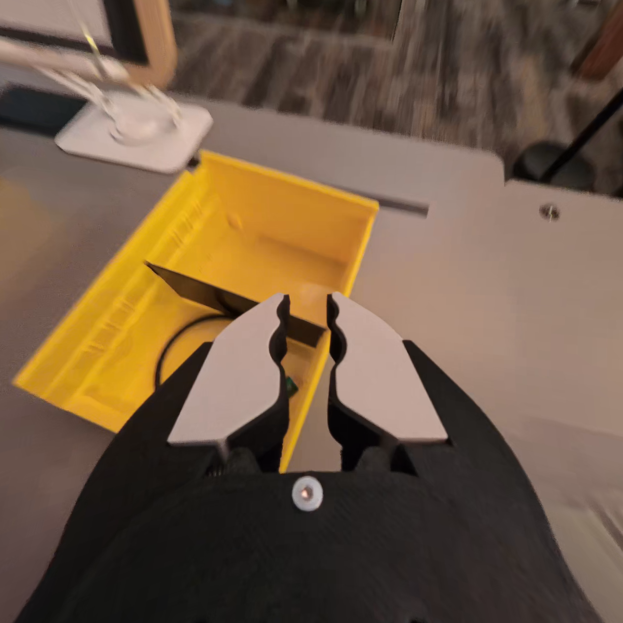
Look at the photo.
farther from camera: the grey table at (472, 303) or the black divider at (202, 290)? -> The grey table
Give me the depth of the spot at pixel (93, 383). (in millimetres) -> Around 252 mm
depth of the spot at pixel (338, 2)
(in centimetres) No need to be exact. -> Around 233 cm
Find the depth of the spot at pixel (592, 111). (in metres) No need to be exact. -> Around 1.72 m
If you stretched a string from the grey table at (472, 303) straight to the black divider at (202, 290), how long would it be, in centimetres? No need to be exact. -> Around 34 cm
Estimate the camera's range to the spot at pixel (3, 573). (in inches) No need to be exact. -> Around 9 in
